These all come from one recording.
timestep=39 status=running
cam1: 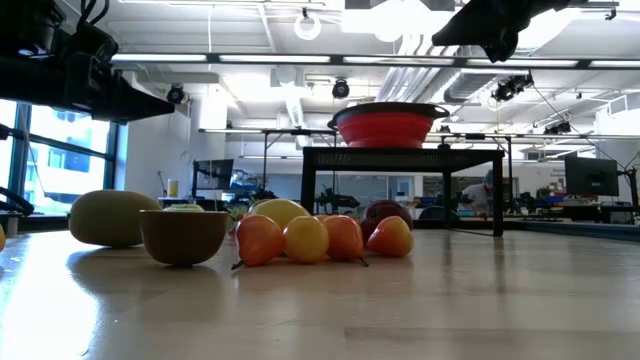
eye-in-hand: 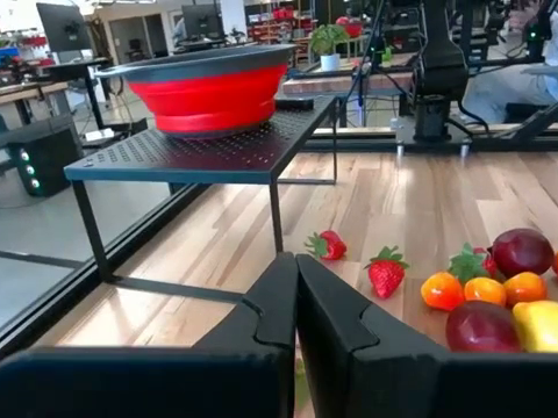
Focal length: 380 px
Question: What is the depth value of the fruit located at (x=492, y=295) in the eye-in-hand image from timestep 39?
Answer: around 317 millimetres

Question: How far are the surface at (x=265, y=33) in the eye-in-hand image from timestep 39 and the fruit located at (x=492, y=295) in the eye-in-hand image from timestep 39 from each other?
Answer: around 4312 millimetres

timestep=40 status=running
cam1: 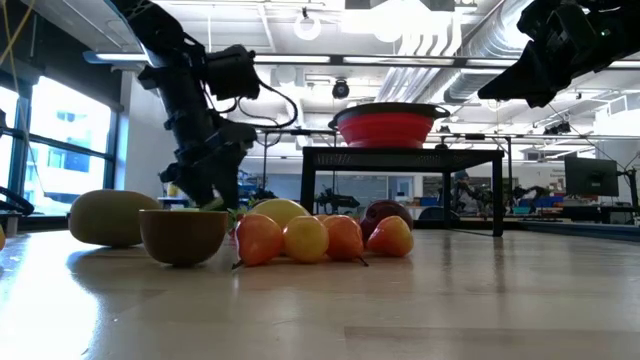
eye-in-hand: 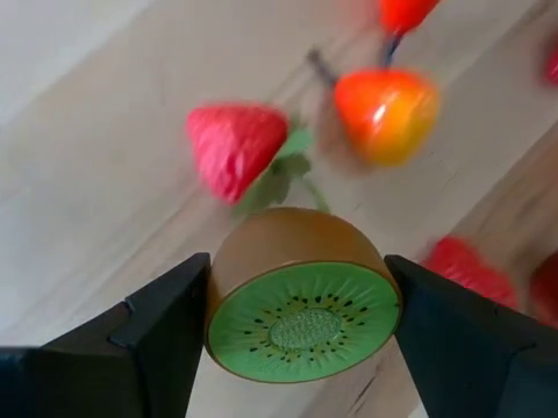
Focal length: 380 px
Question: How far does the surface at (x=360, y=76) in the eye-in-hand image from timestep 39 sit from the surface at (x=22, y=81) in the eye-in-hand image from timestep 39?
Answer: around 2924 millimetres

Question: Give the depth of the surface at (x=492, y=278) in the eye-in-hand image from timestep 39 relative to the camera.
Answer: around 363 millimetres

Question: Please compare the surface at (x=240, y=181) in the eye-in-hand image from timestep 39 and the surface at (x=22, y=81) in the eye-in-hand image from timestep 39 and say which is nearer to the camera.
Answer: the surface at (x=240, y=181) in the eye-in-hand image from timestep 39

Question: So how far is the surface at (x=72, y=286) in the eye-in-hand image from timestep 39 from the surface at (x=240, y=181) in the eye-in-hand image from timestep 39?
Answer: around 233 millimetres

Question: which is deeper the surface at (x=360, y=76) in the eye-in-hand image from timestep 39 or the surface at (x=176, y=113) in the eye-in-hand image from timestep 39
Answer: the surface at (x=360, y=76) in the eye-in-hand image from timestep 39

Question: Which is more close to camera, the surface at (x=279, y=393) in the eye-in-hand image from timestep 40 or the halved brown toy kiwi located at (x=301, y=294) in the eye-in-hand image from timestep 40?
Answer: the halved brown toy kiwi located at (x=301, y=294) in the eye-in-hand image from timestep 40

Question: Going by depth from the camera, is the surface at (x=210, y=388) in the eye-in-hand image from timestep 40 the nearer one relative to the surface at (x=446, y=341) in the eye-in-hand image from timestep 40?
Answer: no

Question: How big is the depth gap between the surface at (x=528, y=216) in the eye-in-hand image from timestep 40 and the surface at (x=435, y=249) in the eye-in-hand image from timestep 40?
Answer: around 23 millimetres

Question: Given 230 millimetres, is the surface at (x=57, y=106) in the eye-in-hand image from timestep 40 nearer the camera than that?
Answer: yes

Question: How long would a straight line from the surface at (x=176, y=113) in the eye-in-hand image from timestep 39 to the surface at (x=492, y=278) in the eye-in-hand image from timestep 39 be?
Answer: around 354 millimetres

